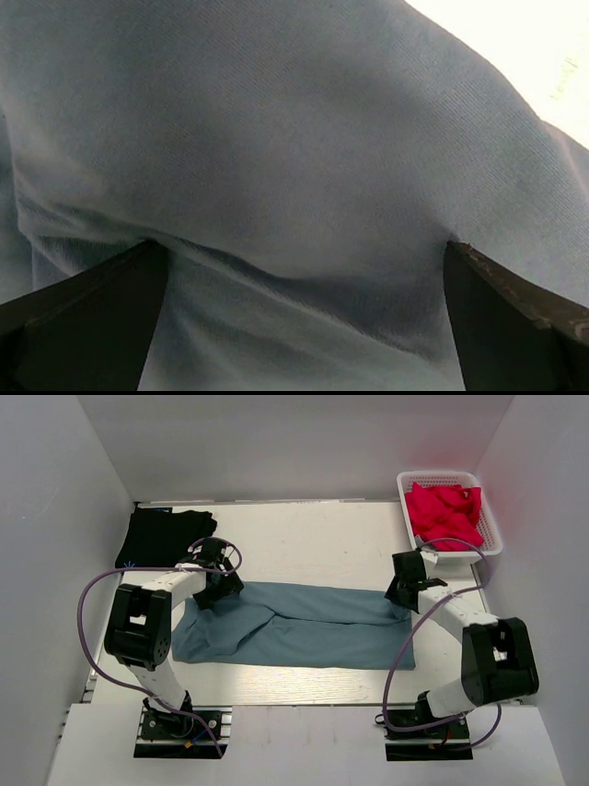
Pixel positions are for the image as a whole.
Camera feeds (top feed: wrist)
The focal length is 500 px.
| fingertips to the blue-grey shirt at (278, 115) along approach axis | 2 centimeters |
